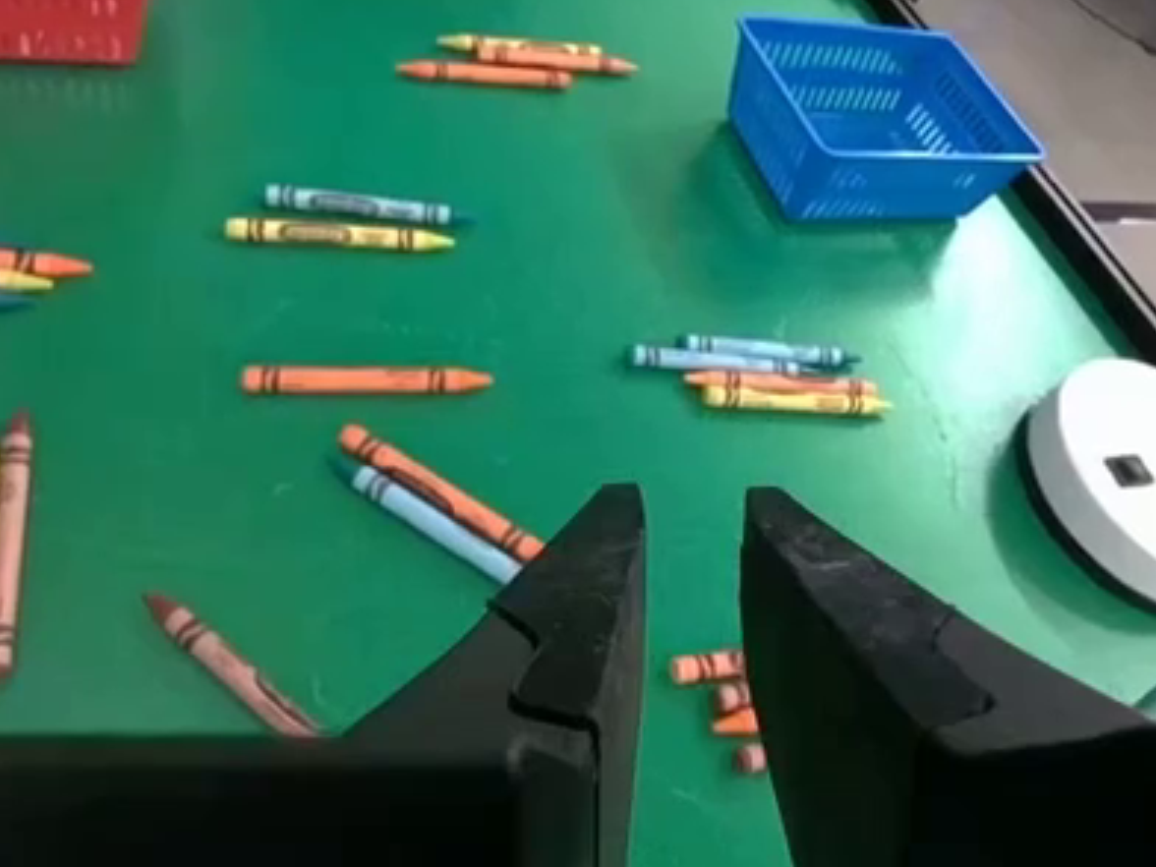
Where, left or right, would the blue basket at x=844, y=166 be in a left-right mirrored copy of the picture?
Answer: Left.
Which way should the brown crayon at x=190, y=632 slide to get farther from the centre of the photo, left or right?
Answer: Left.
